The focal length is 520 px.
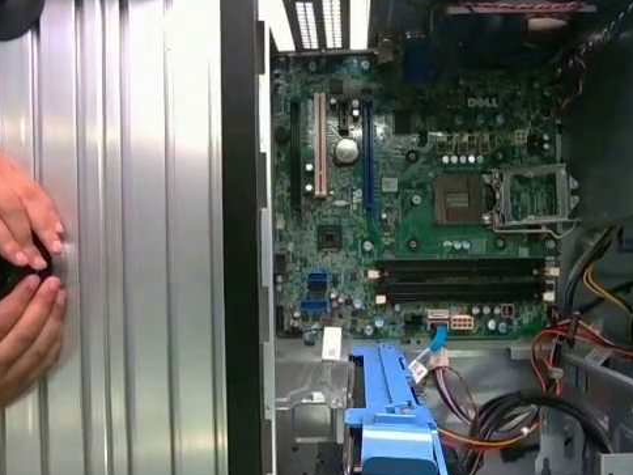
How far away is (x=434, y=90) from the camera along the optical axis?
1.454ft

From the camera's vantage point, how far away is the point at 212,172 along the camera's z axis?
0.473 meters

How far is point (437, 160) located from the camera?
0.440 metres

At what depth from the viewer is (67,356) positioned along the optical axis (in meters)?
0.474

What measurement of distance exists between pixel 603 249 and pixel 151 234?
390 millimetres

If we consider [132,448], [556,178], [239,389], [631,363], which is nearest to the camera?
[239,389]

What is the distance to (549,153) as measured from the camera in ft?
1.420

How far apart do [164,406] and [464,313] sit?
28.0 cm

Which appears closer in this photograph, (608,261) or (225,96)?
(225,96)

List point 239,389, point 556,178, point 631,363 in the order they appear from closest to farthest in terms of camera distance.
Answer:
1. point 239,389
2. point 631,363
3. point 556,178

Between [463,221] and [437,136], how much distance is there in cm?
7.6

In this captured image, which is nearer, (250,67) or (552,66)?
(250,67)

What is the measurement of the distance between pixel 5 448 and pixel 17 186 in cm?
23.8

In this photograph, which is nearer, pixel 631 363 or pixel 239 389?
pixel 239 389

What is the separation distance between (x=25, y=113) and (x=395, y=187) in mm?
337

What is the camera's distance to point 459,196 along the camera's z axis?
1.431 ft

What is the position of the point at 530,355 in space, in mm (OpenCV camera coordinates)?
(184, 101, 428)

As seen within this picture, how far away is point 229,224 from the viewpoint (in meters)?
0.292

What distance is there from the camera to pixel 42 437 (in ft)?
1.557

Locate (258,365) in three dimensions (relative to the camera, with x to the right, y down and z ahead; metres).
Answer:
(-0.032, 0.072, 0.288)

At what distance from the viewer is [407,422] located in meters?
0.133

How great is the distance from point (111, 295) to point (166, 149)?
139 mm

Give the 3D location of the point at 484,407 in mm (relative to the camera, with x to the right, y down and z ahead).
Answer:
(136, 137, 401)
